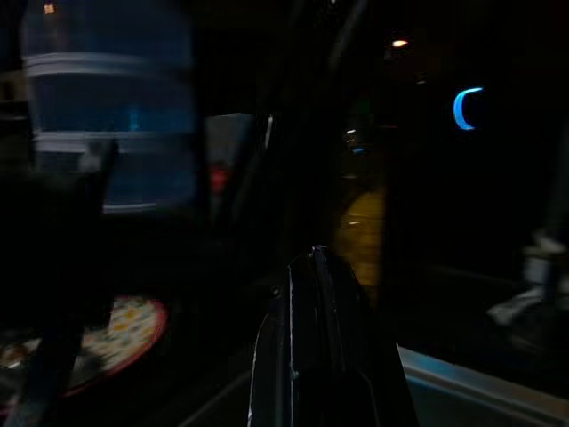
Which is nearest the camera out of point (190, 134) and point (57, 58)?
Point (57, 58).
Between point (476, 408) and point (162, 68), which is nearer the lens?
Point (476, 408).
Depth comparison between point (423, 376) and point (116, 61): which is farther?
Point (116, 61).
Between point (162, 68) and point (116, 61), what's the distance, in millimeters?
Roughly 62 millimeters.
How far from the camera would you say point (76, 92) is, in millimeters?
Roughly 500 millimeters.
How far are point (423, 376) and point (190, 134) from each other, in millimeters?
Roughly 472 millimeters.
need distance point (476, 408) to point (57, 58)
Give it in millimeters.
Roughly 651 millimeters.
